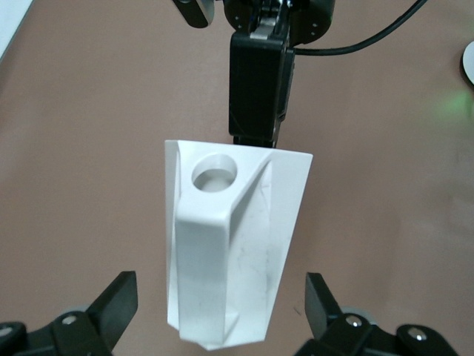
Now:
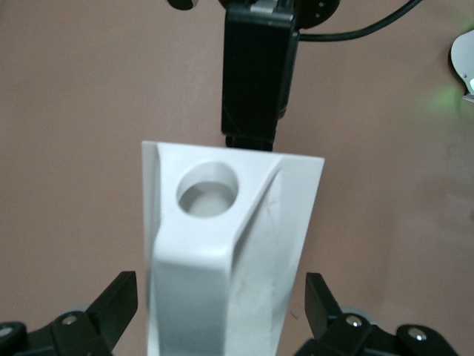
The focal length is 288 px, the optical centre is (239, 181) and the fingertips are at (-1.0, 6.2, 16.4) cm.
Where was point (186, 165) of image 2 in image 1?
[199, 156]
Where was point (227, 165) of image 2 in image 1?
[229, 156]
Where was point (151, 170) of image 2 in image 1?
[172, 162]
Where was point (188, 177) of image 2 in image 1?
[200, 165]
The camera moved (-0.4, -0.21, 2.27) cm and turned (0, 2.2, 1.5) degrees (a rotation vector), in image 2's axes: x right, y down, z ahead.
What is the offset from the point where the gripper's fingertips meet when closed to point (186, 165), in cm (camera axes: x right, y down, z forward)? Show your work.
Same point in image 1: (199, 156)
Lens distortion: small
Corrected for the turn = (199, 156) rotated by (0, -2.2, -1.5) degrees = (187, 157)
Shift in y = 157 − 165 = -8 px, too small to triangulate
Depth ≈ 15.6 cm
Right of the camera = (x − centre x) × depth ÷ focal length = (186 − 239) × 15.6 ÷ 288 = -2.9 cm
Down from the camera = (y − centre y) × depth ÷ focal length = (165 − 181) × 15.6 ÷ 288 = -0.9 cm
From the fingertips = (right, down, depth) − fingertips = (-2.9, -0.9, 15.6) − (-1.0, 6.2, 16.4) = (-1.9, -7.1, -0.8) cm
Would the fingertips close on that exact spot? no
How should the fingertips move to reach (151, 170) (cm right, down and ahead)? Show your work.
Same point in image 1: (172, 162)
Lens distortion: small
Corrected for the turn = (172, 162) rotated by (0, -2.2, -1.5) degrees = (160, 164)
Shift in x = 160 − 151 = 9 px, too small to triangulate
Depth ≈ 19.4 cm
Right of the camera = (x − centre x) × depth ÷ focal length = (151 − 239) × 19.4 ÷ 288 = -5.9 cm
Down from the camera = (y − centre y) × depth ÷ focal length = (170 − 181) × 19.4 ÷ 288 = -0.7 cm
From the fingertips = (right, down, depth) − fingertips = (-5.9, -0.7, 19.4) − (-1.0, 6.2, 16.4) = (-4.9, -6.9, 3.0) cm
Would the fingertips close on that exact spot? no
